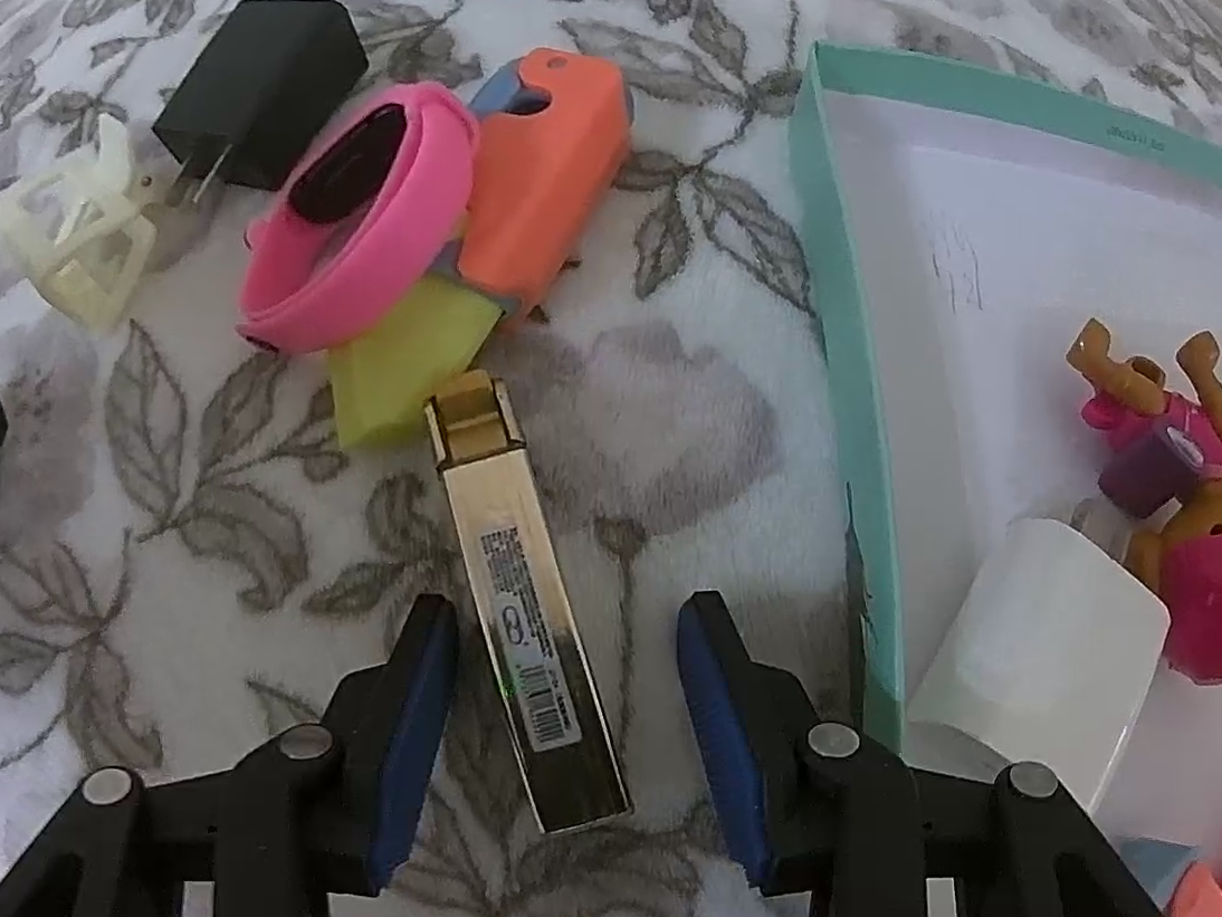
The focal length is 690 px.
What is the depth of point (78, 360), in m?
0.152
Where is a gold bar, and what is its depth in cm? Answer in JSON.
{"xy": [559, 726], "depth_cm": 10.0}
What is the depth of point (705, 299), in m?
0.147
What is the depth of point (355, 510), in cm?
13.4
